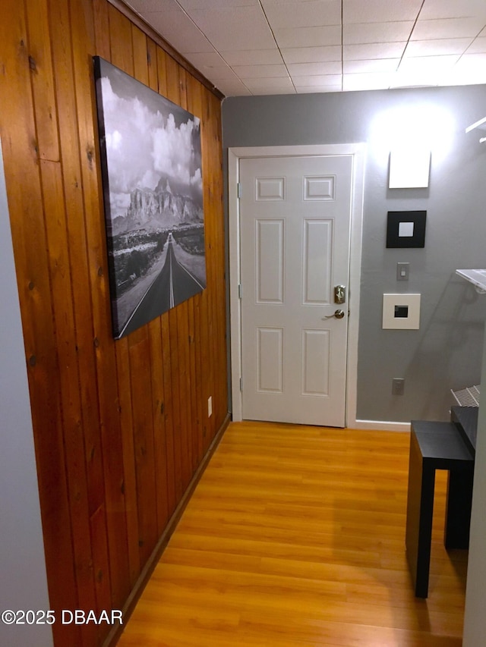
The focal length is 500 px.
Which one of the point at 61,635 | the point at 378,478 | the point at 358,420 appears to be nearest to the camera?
the point at 61,635

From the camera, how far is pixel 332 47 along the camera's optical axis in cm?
237

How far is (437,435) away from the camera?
219 cm

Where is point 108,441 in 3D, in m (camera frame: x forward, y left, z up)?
(1.87, 0.51, -0.44)

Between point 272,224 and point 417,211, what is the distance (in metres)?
1.00

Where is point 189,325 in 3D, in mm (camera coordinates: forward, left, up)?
(2826, 305, -9)

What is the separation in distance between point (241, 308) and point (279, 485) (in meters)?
1.36

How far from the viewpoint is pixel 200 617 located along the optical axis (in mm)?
2049

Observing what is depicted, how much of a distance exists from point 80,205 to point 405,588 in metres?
2.08

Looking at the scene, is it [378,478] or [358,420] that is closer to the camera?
[378,478]

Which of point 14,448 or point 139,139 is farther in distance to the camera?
point 139,139

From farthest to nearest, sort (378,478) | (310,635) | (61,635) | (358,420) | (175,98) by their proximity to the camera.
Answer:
(358,420) → (378,478) → (175,98) → (310,635) → (61,635)

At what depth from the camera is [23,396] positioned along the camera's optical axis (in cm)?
116

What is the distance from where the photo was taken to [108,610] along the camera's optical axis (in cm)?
191

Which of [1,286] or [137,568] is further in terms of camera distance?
[137,568]

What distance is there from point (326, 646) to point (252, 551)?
0.62 metres

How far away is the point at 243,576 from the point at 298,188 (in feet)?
8.10

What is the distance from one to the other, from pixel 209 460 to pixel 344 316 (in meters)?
1.40

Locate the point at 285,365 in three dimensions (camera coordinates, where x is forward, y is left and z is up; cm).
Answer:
(382, -32, -32)

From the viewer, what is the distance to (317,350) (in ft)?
12.3

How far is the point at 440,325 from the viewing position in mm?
3512

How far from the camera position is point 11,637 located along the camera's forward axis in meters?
1.12

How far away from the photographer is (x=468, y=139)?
10.6 feet
